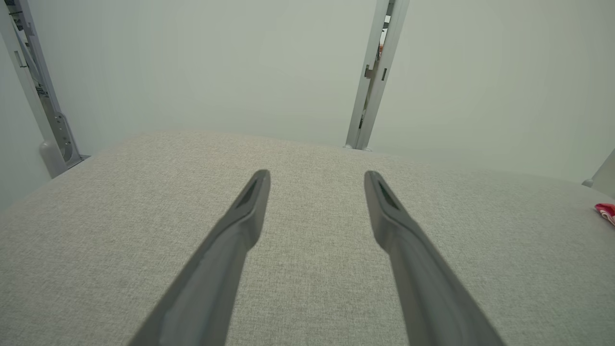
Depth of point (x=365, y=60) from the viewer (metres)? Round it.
0.68
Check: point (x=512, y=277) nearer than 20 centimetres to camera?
no
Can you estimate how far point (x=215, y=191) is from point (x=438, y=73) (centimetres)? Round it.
71
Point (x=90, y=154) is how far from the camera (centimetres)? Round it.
85
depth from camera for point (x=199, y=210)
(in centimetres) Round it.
27
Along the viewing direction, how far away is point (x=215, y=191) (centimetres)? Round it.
30
